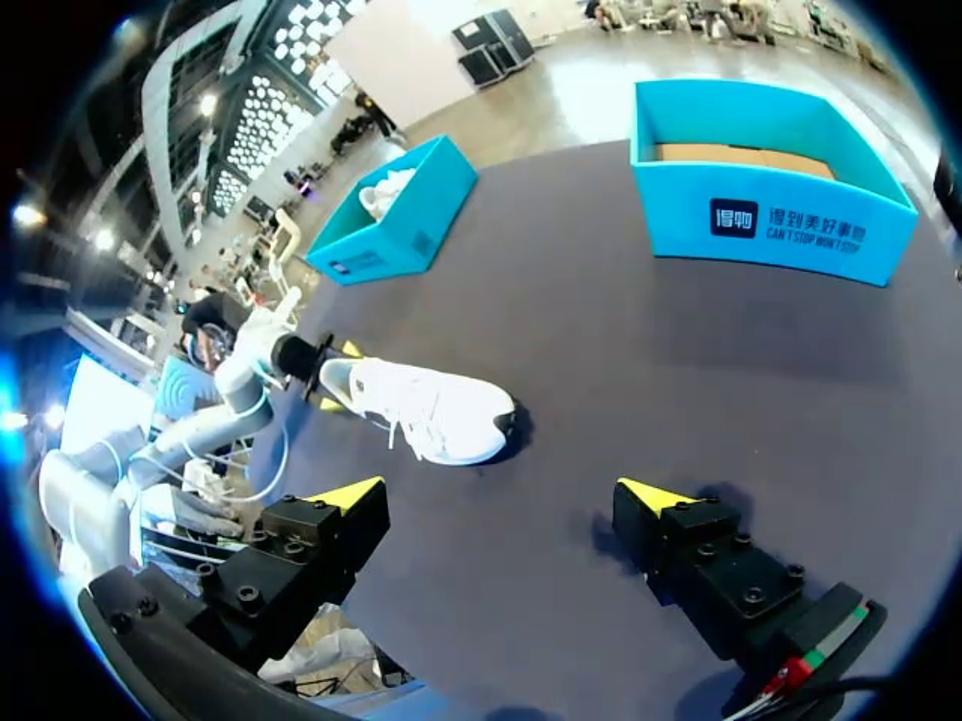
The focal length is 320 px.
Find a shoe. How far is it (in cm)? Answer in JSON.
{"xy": [456, 419], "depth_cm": 31.6}
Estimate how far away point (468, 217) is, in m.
0.591
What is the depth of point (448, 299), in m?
0.510
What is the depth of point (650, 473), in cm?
27.0
